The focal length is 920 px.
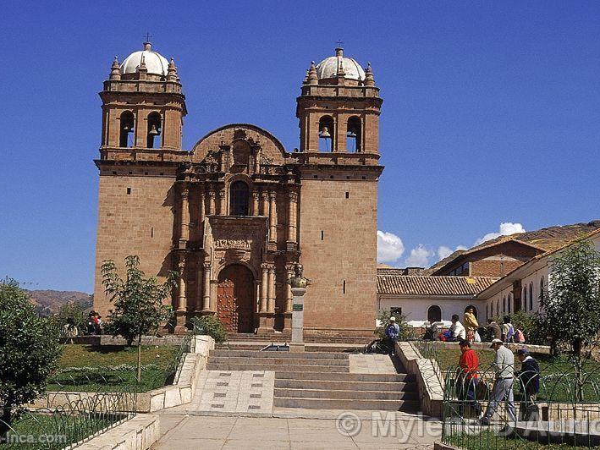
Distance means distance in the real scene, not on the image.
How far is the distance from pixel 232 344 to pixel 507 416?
1709 centimetres

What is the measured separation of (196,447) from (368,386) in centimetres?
885

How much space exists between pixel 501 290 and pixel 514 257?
613 inches

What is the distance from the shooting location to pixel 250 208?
1570 inches

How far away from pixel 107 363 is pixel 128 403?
29.3 feet

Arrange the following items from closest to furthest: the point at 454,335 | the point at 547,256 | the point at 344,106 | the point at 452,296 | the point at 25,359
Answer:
the point at 25,359 → the point at 454,335 → the point at 547,256 → the point at 344,106 → the point at 452,296

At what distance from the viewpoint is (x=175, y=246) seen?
39.2m

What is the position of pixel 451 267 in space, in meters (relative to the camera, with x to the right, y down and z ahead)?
(10.93, 3.08, 66.26)

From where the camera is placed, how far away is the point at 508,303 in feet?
148

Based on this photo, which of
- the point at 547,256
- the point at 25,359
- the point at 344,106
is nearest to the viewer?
the point at 25,359

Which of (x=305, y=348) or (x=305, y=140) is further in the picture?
(x=305, y=140)

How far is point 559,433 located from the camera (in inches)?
497

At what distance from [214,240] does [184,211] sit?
1.80m

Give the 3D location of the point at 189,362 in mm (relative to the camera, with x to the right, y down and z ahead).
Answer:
(-2715, 3394, 22580)

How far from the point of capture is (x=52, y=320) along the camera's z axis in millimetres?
15788

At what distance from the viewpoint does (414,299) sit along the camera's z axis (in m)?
50.4

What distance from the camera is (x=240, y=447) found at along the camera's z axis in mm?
13983

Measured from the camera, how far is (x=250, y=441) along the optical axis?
48.0 feet

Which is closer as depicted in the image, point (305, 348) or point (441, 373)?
point (441, 373)

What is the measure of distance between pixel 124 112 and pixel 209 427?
26.0 m

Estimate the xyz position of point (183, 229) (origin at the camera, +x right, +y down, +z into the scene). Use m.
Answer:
(-5.02, 0.20, 39.32)

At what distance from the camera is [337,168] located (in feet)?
131
